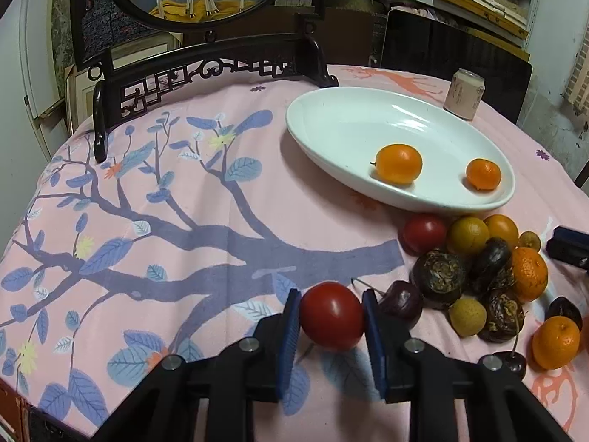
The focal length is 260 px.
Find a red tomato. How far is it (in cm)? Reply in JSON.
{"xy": [331, 313], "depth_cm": 10.5}
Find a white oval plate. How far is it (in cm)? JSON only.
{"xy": [341, 126], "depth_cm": 29.1}
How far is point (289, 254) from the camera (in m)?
0.17
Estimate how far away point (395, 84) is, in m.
0.48
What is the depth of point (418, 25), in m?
0.81
